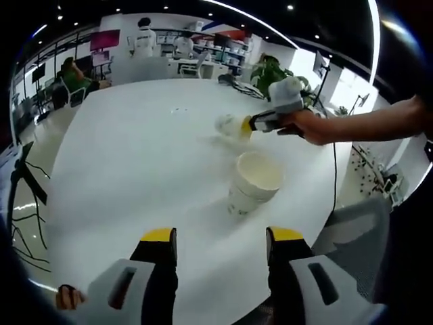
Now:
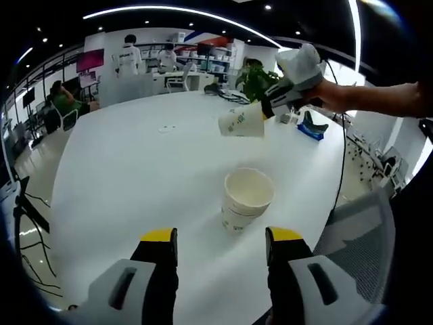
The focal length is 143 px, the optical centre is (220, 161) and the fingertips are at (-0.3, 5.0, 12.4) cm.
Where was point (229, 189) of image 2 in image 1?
[240, 169]
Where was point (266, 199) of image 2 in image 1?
[276, 184]
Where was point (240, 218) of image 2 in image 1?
[248, 201]
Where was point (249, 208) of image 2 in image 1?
[258, 191]
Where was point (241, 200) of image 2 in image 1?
[252, 181]
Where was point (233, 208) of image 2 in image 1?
[242, 189]
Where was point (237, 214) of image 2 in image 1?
[245, 196]
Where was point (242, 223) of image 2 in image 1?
[248, 208]
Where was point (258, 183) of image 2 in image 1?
[269, 167]
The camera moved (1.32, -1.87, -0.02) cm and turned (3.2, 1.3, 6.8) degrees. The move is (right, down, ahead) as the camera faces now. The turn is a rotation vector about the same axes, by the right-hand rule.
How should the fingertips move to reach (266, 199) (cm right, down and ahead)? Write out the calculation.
In image 1: (276, 184)
Lens distortion: small
With the camera's turn undone = (276, 184) rotated by (-3.2, -1.3, -6.8) degrees = (276, 185)
Shift in y = 185 - 199 = -14 px
Pixels from centre = 185 - 161 = 24 px
Depth = (focal length × move down - pixels from centre × move ahead) / shift = (143 × (-1.87) - 24 × (-0.02)) / (-14) = (-267.41 - (-0.48)) / (-14) = -266.93 / (-14) = 19.1 cm
Right of the camera ≈ 6.6 cm
Down from the camera ≈ 5.3 cm
From the fingertips = (right, down, depth) - fingertips = (6.6, 5.3, 19.1) - (-0.3, 5.0, 12.4) = (6.9, 0.3, 6.7) cm
Is that point where the fingertips would close? no
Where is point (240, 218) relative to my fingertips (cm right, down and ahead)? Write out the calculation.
In image 1: (248, 201)
Lens distortion: too large to triangulate
Depth by eye ≈ 18.9 cm
Right of the camera ≈ 2.8 cm
Down from the camera ≈ 8.0 cm
From the fingertips = (right, down, depth) - fingertips = (2.8, 8.0, 18.9) - (-0.3, 5.0, 12.4) = (3.1, 3.0, 6.5) cm
Is that point where the fingertips would close? no
